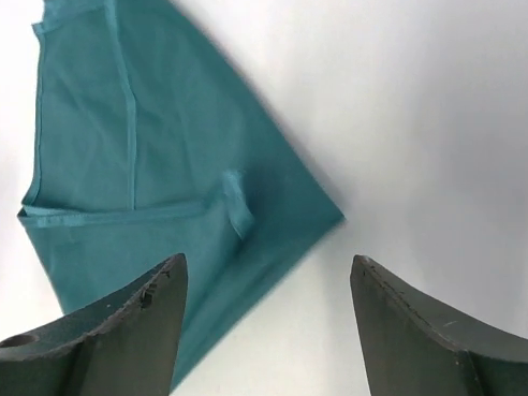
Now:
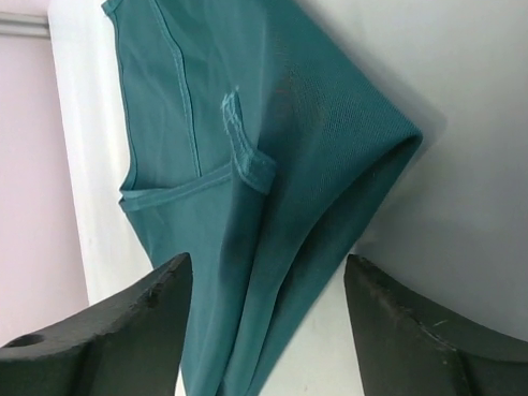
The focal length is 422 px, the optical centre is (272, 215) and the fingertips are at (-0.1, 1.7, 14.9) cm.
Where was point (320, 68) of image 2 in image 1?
[283, 165]
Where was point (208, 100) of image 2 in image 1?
[159, 150]
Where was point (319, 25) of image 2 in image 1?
[282, 135]
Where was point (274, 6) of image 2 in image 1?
[251, 112]
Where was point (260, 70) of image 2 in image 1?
[230, 148]
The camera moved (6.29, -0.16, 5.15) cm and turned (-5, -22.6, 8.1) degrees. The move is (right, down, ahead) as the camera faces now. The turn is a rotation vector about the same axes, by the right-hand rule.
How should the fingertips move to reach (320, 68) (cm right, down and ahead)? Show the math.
In image 1: (283, 165)
Lens distortion: small
Corrected for the turn = (283, 165) rotated by (5, 22.6, -8.1) degrees = (451, 107)
Disparity in x = 451 - 320 = 131 px
Pixels from centre = 451 - 272 = 179 px
Depth = (focal length × move right - pixels from centre × move ahead) / disparity = (422 × 6.29 - 179 × 5.15) / 131 = (2654.38 - 921.85) / 131 = 1732.53 / 131 = 13.2 cm
Right of the camera = (x - centre x) × depth / focal length = (320 - 272) × 13.2 / 422 = 1.5 cm
Down from the camera = (y - centre y) × depth / focal length = (68 - 215) × 13.2 / 422 = -4.6 cm
Offset = (right, down, depth) - fingertips = (1.5, -4.6, 13.2) - (-0.1, 1.7, 14.9) = (1.6, -6.3, -1.7) cm
If I closed now, would that point be between the fingertips? no
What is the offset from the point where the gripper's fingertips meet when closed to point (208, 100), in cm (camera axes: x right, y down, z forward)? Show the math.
In image 1: (159, 150)
Lens distortion: small
Corrected for the turn = (159, 150) rotated by (5, 22.6, -8.1) degrees = (317, 119)
Disparity in x = 317 - 208 = 109 px
Pixels from centre = 317 - 272 = 45 px
Depth = (focal length × move right - pixels from centre × move ahead) / disparity = (422 × 6.29 - 45 × 5.15) / 109 = (2654.38 - 231.75) / 109 = 2422.63 / 109 = 22.2 cm
Right of the camera = (x - centre x) × depth / focal length = (208 - 272) × 22.2 / 422 = -3.4 cm
Down from the camera = (y - centre y) × depth / focal length = (100 - 215) × 22.2 / 422 = -6.0 cm
Offset = (right, down, depth) - fingertips = (-3.4, -6.0, 22.2) - (-0.1, 1.7, 14.9) = (-3.3, -7.7, 7.3) cm
If I closed now, would that point be between the fingertips? no
